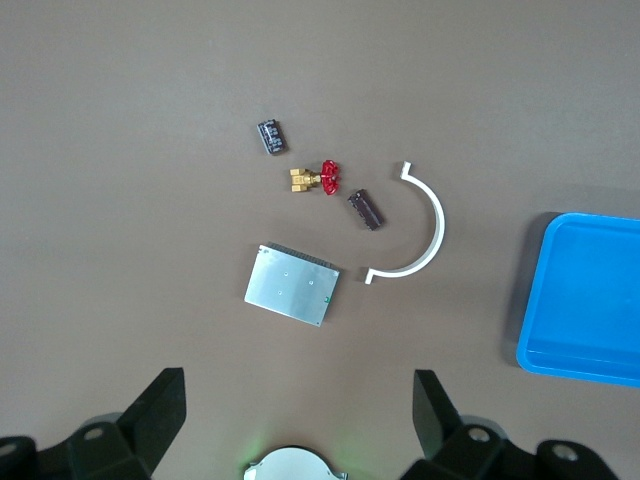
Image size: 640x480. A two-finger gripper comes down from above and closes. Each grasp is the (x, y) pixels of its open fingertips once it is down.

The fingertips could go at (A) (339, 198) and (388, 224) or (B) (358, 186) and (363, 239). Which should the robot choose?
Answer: A

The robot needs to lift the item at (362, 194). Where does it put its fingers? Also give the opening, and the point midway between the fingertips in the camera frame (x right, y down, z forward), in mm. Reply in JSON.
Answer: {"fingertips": [[354, 217], [377, 200]], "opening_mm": 44, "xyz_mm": [67, -55, 609]}

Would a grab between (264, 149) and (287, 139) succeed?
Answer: Yes

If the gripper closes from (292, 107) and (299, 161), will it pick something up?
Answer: No

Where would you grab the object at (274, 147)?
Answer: [[259, 143], [287, 132]]

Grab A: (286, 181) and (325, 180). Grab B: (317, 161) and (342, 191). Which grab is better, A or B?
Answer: B

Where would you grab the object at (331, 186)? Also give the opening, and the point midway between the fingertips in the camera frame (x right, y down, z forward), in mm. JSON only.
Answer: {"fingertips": [[316, 177], [343, 177]], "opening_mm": 42, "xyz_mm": [11, -103, 596]}

